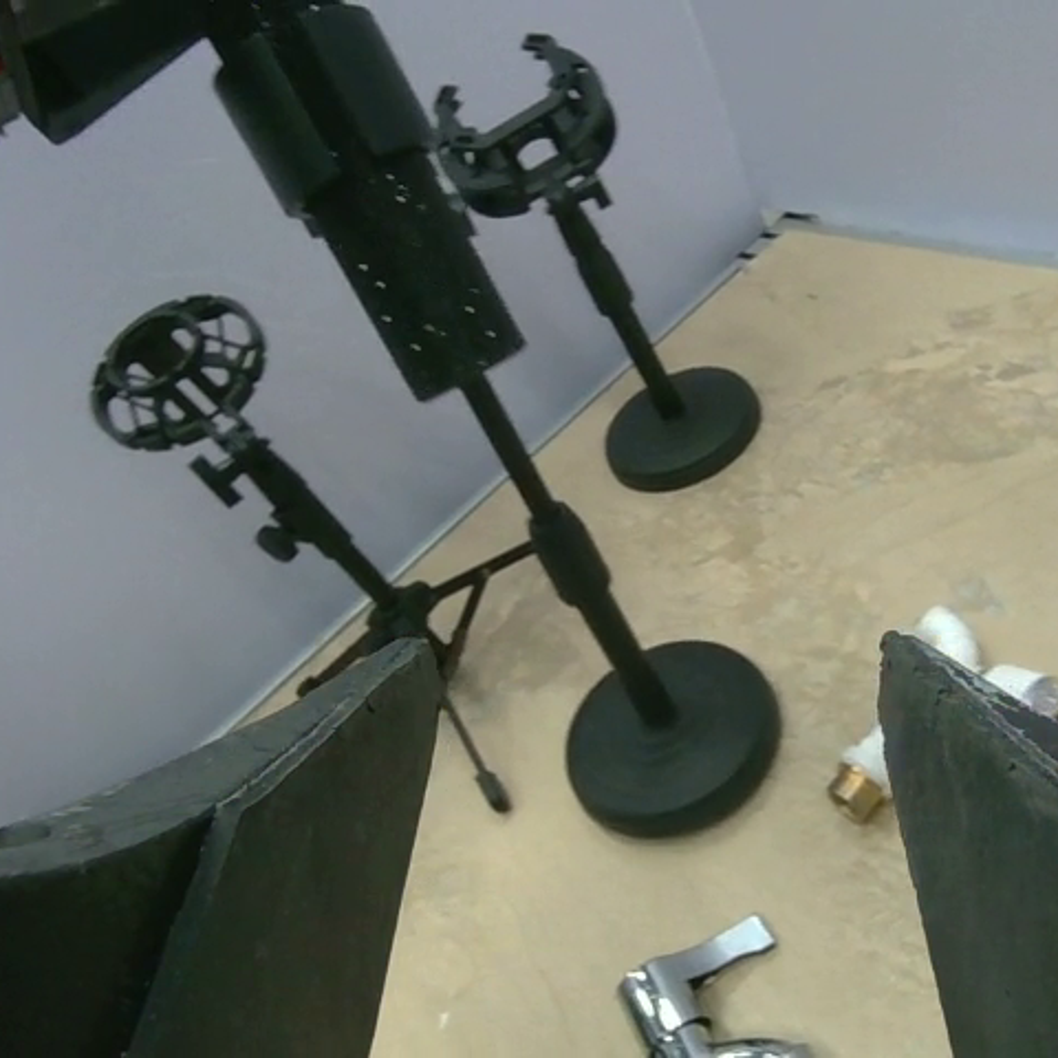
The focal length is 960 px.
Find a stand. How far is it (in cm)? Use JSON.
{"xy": [684, 428], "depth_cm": 62.8}
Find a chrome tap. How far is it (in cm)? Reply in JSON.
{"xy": [657, 986], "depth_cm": 37.1}
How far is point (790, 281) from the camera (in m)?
0.73
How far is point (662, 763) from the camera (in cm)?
45.5
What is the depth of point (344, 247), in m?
0.27
